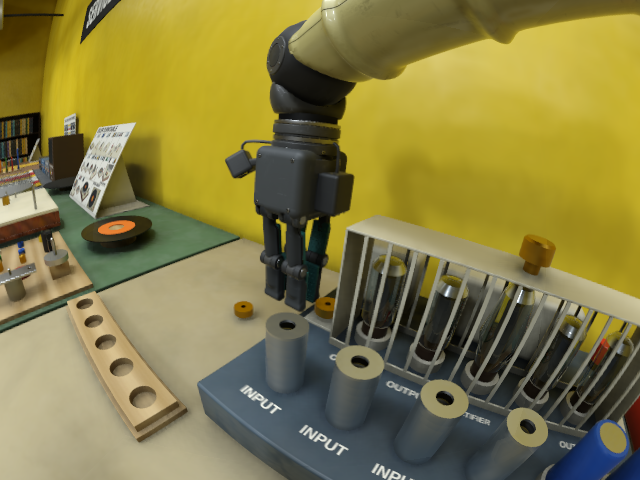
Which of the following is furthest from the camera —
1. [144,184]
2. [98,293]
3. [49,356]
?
[144,184]

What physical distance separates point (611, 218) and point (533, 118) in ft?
0.63

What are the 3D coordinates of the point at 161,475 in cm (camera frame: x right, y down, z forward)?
(-12.7, 18.9, 15.1)

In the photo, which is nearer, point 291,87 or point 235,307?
point 291,87

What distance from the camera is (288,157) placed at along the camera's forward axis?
0.23 m

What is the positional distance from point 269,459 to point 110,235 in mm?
538

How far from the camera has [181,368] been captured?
0.885 feet

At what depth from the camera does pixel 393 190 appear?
1.462ft

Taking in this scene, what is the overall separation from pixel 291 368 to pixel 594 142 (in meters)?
0.47

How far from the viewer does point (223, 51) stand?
548 mm

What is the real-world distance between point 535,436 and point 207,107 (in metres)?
0.78

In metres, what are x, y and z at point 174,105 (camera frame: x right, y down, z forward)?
(-0.412, -0.381, 0.685)

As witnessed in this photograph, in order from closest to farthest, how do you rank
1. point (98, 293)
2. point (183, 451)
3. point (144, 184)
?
point (183, 451) < point (98, 293) < point (144, 184)

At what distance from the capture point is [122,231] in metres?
0.52

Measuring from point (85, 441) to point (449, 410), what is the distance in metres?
0.29

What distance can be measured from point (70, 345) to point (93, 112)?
1.46 metres

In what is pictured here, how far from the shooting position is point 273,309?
1.320 ft

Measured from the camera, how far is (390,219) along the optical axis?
0.870ft

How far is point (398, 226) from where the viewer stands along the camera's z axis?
0.809 feet

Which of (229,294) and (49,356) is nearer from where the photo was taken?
(49,356)

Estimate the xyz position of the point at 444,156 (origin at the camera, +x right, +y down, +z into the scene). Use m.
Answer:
(0.185, -0.124, 0.389)

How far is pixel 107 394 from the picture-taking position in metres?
0.20

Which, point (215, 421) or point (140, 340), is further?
point (140, 340)
